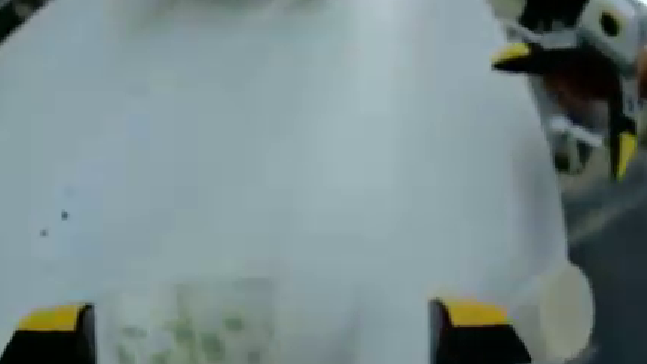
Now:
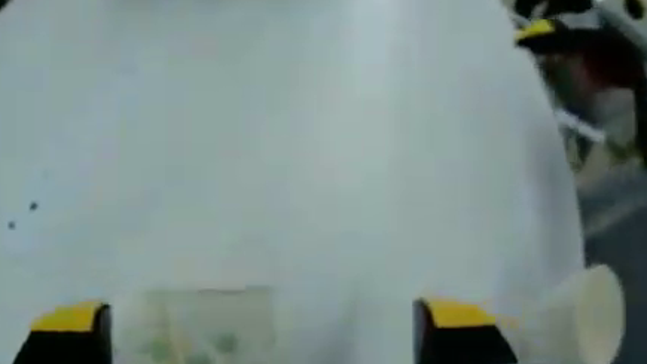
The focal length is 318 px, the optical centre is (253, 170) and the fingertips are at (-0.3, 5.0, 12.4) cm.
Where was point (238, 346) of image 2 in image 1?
[245, 328]
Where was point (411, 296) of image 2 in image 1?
[424, 295]
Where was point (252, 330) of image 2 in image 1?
[255, 314]
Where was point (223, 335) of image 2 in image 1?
[232, 318]
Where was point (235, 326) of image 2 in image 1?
[242, 310]
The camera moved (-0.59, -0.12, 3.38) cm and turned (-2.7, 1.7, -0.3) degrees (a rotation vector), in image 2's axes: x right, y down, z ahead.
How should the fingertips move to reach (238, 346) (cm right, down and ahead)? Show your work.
In image 1: (245, 328)
Lens distortion: too large to triangulate
Depth ≈ 15.0 cm
Right of the camera ≈ -0.8 cm
Down from the camera ≈ 9.4 cm
Offset = (right, down, depth) - fingertips = (-0.8, 9.4, 15.0) - (-0.3, 5.0, 12.4) = (-0.5, 4.4, 2.6) cm
Between the fingers? no
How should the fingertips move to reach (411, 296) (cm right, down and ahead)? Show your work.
In image 1: (424, 295)
Lens distortion: too large to triangulate
Depth ≈ 20.8 cm
Right of the camera ≈ 12.0 cm
Down from the camera ≈ 9.6 cm
Offset = (right, down, depth) - fingertips = (12.0, 9.6, 20.8) - (-0.3, 5.0, 12.4) = (12.3, 4.6, 8.4) cm
Between the fingers? no
